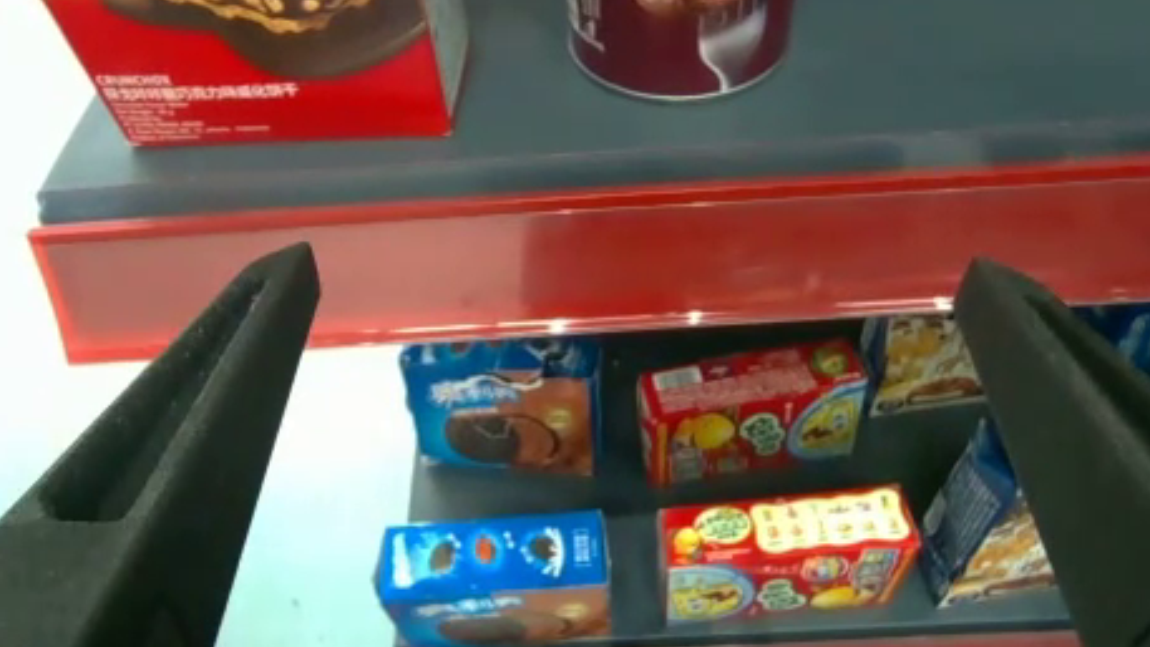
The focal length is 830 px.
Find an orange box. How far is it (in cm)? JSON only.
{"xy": [814, 552], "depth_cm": 46.0}
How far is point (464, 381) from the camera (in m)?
0.531
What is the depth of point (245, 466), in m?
0.101
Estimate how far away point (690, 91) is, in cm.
21.6
